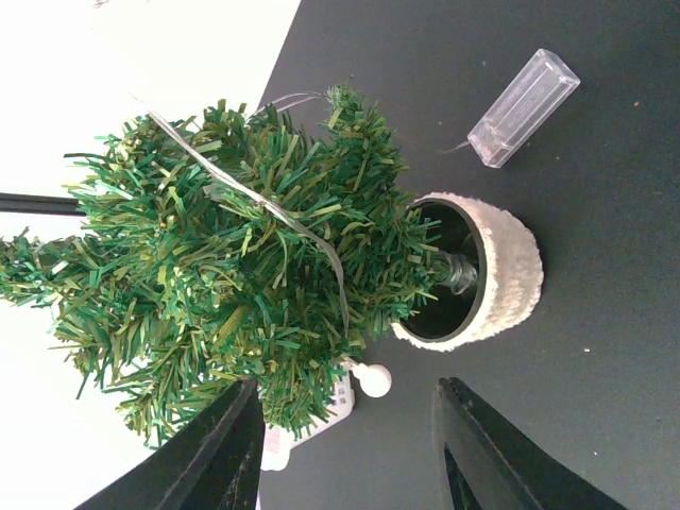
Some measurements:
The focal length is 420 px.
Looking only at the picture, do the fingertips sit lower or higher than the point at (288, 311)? Lower.
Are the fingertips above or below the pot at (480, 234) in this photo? Below.
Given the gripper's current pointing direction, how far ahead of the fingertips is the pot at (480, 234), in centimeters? 15.3 cm.
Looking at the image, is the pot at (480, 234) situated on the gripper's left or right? Right.
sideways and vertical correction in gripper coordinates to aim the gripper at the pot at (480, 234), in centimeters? Right: 7.9 cm, down: 2.2 cm.
